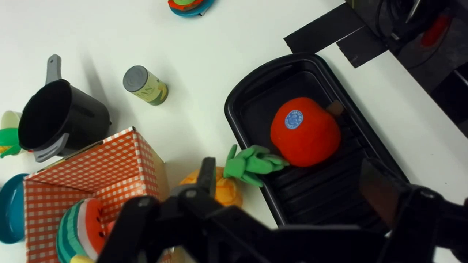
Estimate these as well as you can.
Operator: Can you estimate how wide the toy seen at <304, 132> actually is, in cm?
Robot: 7.9 centimeters
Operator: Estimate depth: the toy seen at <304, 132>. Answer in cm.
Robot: 29.6 centimeters
